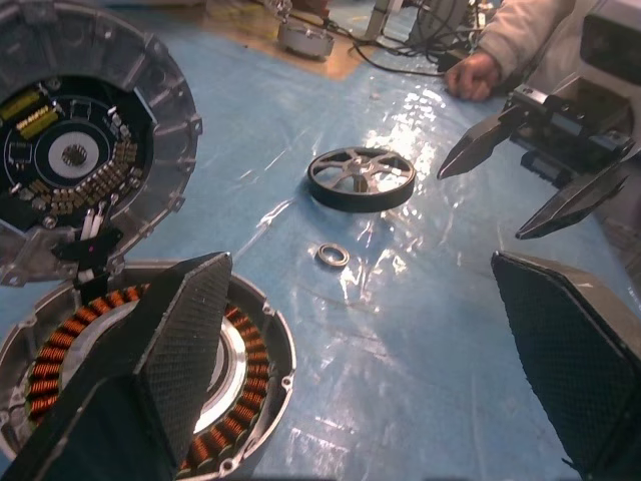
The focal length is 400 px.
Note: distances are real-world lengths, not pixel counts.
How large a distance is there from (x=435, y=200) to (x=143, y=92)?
0.275m

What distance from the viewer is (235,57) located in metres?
0.524

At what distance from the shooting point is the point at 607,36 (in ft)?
0.663

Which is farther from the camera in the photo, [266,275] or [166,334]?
[266,275]

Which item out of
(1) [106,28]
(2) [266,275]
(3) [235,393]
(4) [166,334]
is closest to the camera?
(4) [166,334]

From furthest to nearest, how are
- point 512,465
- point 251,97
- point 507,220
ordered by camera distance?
1. point 251,97
2. point 507,220
3. point 512,465

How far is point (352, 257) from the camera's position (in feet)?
0.863

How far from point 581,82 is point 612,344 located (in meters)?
0.239

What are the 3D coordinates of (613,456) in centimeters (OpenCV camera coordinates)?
(4.6, 3.4, 6.2)

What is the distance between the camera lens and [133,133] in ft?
0.455

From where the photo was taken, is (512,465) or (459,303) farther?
(459,303)

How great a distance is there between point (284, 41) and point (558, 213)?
0.523 m

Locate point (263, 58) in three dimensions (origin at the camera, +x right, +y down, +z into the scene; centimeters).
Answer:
(-8.1, -25.9, 55.2)

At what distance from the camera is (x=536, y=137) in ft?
0.834

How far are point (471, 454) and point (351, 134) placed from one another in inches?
12.69

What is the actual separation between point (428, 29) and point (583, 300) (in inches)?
36.97

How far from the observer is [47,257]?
0.133m

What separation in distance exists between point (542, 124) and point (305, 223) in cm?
16.5

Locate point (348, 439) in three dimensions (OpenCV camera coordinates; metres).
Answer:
(0.011, 0.083, 0.165)

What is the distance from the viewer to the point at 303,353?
19.3cm

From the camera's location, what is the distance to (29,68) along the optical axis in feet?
0.357

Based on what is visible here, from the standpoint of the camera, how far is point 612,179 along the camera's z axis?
8.64 inches
